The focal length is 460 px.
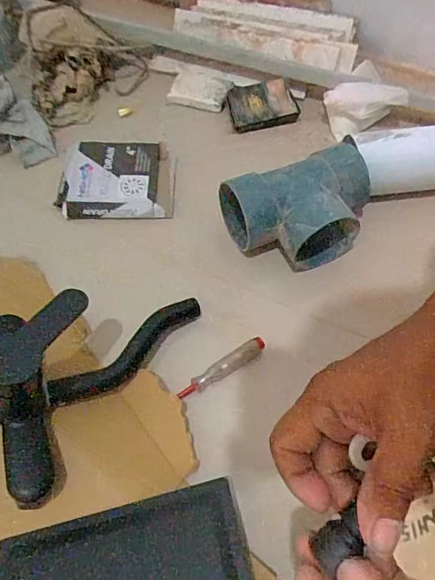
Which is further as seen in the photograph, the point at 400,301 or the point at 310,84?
the point at 310,84

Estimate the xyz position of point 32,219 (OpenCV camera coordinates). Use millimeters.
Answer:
(-222, -85, 548)

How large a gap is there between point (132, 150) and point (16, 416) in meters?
0.365

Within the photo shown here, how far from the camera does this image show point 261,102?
64.5cm

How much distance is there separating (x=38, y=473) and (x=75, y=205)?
310 mm

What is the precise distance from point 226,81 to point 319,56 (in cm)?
15.0

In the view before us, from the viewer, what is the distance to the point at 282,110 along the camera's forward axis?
2.123ft

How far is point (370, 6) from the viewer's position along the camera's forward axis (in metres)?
0.682

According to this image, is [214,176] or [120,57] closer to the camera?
[214,176]

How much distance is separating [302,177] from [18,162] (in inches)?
14.35

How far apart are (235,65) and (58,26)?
0.823 feet

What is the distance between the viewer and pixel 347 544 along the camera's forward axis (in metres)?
0.237

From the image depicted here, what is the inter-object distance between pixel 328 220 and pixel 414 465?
287mm

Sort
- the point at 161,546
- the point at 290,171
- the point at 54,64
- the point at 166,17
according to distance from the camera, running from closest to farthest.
1. the point at 161,546
2. the point at 290,171
3. the point at 54,64
4. the point at 166,17

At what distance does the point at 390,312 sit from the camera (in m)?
0.500

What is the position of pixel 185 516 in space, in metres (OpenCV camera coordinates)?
(-0.026, 0.185, 0.370)

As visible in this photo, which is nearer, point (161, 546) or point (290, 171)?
point (161, 546)

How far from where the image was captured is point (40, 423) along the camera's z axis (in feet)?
1.266

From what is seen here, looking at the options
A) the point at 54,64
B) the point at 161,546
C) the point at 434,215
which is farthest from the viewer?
the point at 54,64

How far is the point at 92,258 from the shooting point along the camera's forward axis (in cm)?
52.6

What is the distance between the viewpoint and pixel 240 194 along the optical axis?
1.567 ft

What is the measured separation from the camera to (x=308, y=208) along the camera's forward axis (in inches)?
18.79

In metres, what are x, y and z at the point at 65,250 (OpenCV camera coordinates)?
(-0.178, -0.046, 0.532)
